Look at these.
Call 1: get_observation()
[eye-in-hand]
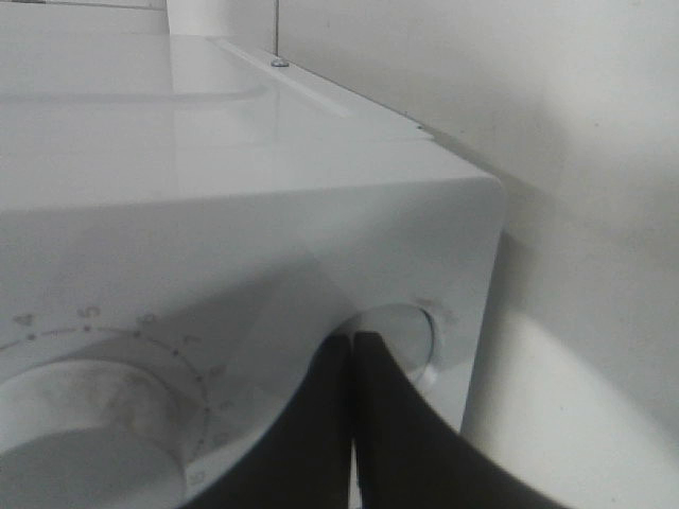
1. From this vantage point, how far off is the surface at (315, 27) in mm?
The surface at (315, 27) sits about 274 millimetres away.
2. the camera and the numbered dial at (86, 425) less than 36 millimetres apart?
No.
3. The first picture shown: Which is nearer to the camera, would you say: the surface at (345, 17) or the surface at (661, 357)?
The surface at (661, 357), it seems.
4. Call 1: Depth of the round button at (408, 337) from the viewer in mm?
The depth is 120 millimetres.
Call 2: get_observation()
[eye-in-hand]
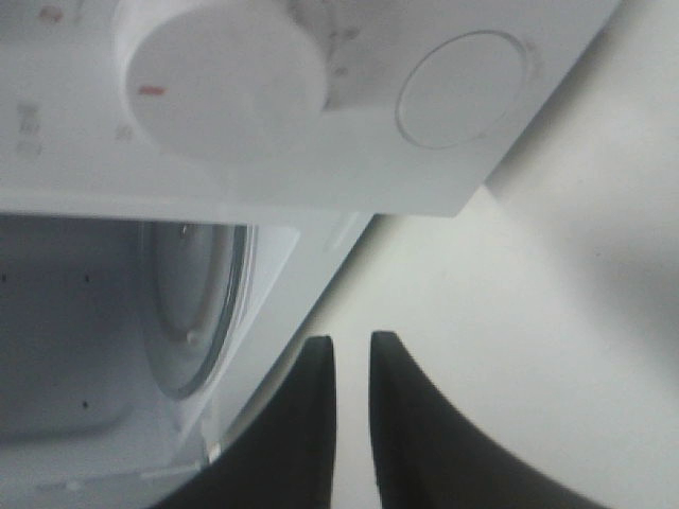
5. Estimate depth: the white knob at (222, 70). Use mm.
About 91 millimetres.
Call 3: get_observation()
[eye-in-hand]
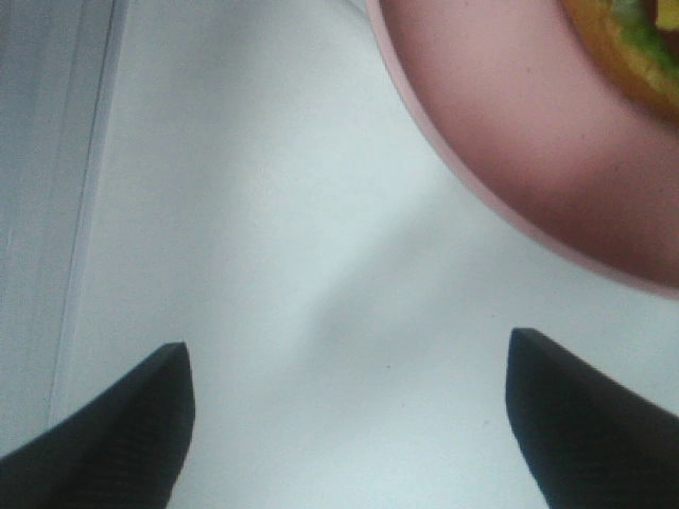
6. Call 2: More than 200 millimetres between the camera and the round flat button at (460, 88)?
No.
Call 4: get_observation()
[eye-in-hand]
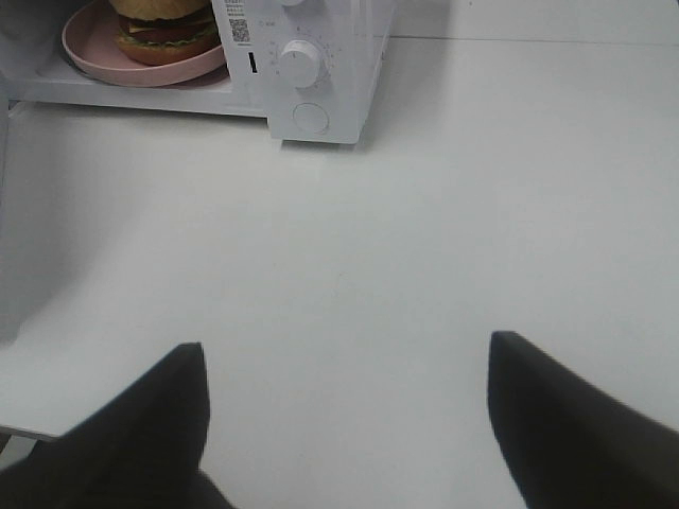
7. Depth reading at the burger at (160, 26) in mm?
Looks like 545 millimetres.
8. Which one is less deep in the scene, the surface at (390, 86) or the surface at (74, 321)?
It's the surface at (74, 321).
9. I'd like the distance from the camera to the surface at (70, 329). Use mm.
Around 423 millimetres.
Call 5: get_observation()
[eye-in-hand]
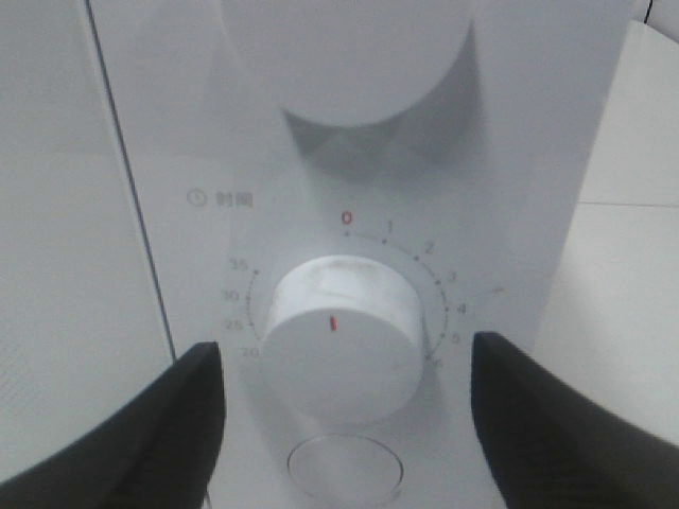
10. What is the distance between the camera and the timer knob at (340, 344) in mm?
Close to 109 millimetres.
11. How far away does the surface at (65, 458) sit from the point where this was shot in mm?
Roughly 73 millimetres from the viewpoint.
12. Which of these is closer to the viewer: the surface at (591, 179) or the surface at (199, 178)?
That's the surface at (199, 178).
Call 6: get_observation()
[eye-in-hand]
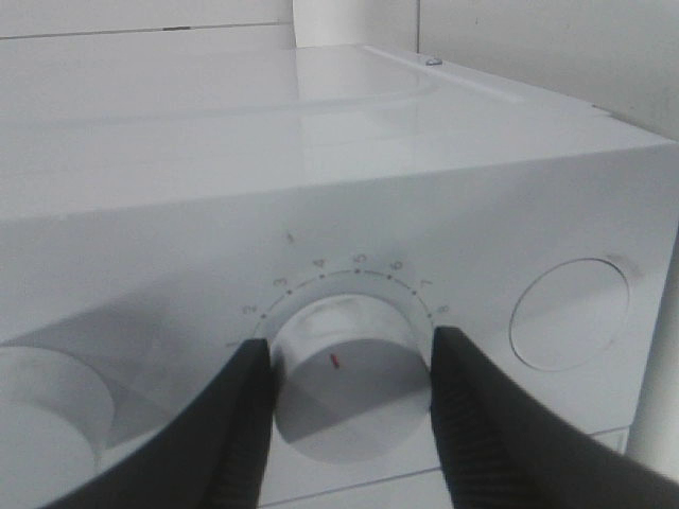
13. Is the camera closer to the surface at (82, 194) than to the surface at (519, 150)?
Yes.
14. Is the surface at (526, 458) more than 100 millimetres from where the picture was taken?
No.
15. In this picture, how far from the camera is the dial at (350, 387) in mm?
About 114 millimetres.
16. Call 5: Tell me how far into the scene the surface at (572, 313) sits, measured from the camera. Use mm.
The camera is 293 millimetres from the surface at (572, 313).
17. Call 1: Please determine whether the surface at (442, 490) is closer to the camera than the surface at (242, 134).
Yes.
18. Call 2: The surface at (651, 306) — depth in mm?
Roughly 135 millimetres from the viewpoint.
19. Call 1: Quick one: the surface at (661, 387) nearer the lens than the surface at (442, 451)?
No.
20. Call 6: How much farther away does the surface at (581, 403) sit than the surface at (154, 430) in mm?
by 29 millimetres
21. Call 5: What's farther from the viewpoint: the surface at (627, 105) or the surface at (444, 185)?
It's the surface at (627, 105).
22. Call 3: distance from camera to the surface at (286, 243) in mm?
Approximately 219 millimetres.
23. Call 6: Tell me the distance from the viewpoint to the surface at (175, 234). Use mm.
That's 114 millimetres.
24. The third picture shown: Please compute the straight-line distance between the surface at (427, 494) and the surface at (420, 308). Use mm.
The distance is about 77 millimetres.
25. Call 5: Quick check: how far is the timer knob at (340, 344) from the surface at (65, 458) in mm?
approx 53 millimetres
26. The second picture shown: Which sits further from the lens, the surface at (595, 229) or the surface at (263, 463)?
I'd go with the surface at (595, 229).
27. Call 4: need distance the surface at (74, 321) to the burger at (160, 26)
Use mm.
Around 306 millimetres, point to point.
